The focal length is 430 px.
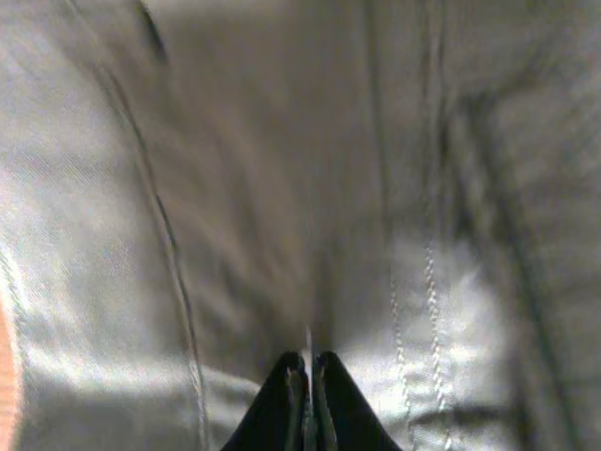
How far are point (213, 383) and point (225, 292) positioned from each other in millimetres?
28

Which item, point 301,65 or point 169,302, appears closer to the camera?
point 301,65

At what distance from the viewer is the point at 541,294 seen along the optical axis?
0.327 feet

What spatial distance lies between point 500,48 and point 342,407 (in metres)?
0.075

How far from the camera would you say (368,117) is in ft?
0.305

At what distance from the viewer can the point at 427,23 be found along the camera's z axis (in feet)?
0.282

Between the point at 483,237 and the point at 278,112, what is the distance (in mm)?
54

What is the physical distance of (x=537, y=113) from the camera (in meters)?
0.089

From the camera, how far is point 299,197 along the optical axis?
3.92 inches

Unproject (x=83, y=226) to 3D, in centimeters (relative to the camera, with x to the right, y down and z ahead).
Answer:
(-5.5, 0.0, 11.0)

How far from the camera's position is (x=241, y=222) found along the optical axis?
0.339 feet

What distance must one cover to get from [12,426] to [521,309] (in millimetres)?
154

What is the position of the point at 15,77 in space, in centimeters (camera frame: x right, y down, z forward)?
(-6.4, -3.3, 9.7)

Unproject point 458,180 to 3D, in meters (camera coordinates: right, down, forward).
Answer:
(0.035, -0.010, 0.095)

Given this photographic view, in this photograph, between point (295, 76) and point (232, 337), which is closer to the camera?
point (295, 76)

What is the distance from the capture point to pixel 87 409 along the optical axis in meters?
0.126

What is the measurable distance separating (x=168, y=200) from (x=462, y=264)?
71 mm

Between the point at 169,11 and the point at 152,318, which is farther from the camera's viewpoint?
the point at 152,318

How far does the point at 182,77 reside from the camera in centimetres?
9.5

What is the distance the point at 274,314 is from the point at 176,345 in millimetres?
30

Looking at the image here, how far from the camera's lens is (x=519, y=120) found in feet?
0.295
